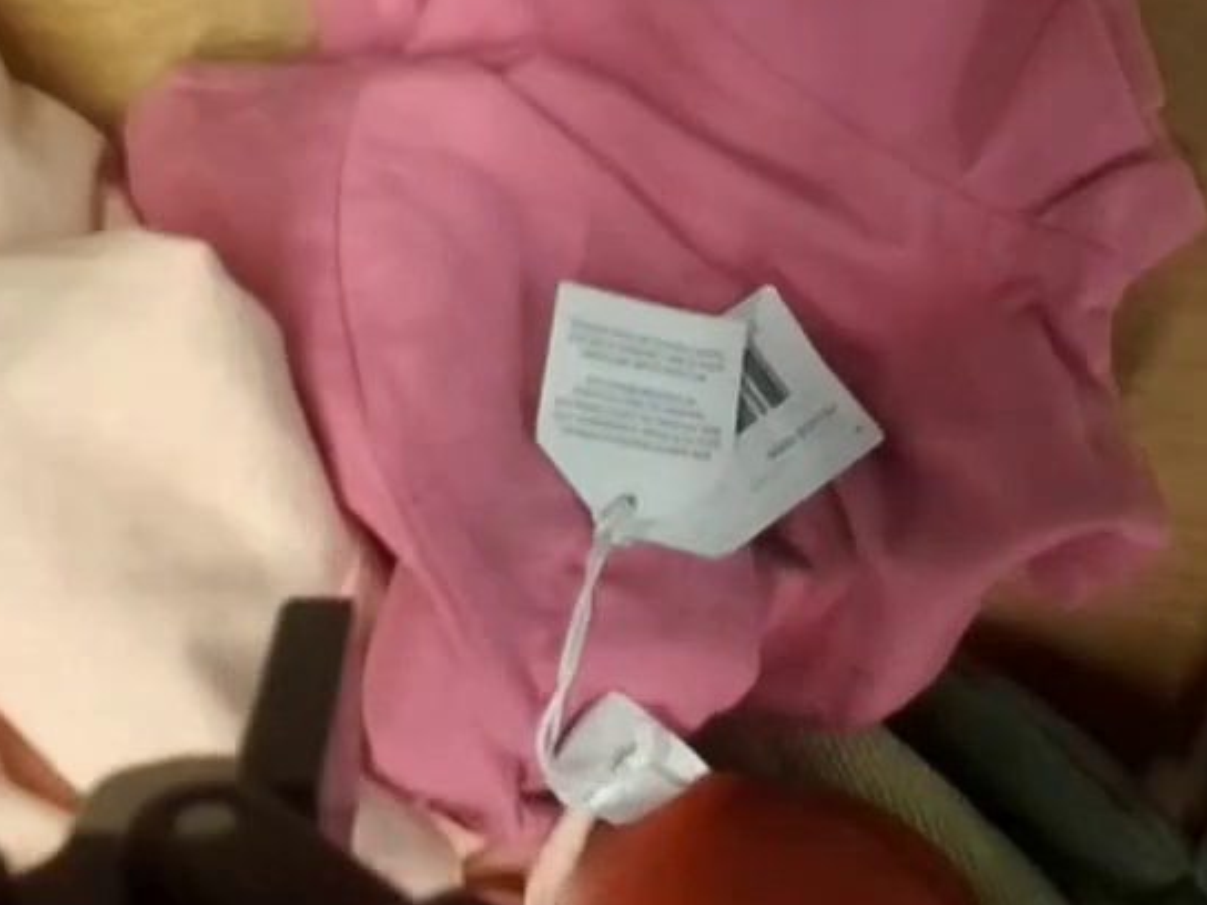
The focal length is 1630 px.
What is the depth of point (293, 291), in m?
0.25
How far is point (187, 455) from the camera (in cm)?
22.9
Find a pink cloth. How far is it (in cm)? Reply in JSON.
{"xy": [735, 34], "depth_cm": 26.7}
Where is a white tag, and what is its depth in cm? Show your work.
Position in the image: (635, 422)
Opposite edges: (624, 499), (655, 304)
Apparent size = sqrt((655 - 624)^2 + (499 - 304)^2) = 197 px
Physical size ≈ 3.2 cm
Distance = focal length * physical size / apparent size = 1630 * 3.2 / 197 = 26.5 cm
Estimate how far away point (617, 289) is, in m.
0.27
